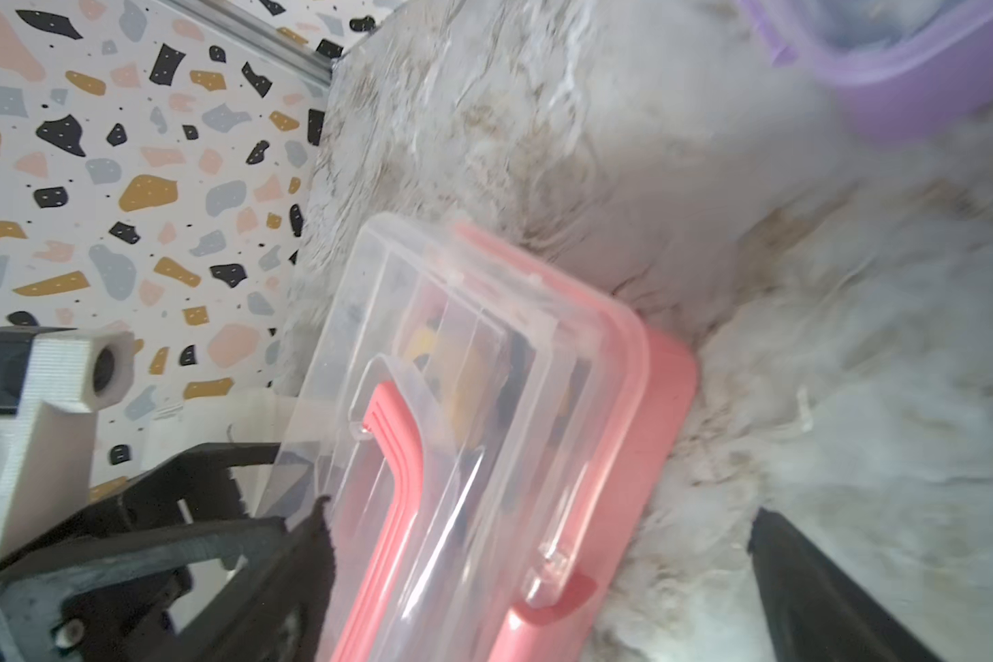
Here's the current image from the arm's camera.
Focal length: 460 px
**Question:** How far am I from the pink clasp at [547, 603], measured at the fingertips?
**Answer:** 3.9in

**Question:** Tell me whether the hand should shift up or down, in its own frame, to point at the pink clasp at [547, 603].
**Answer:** down

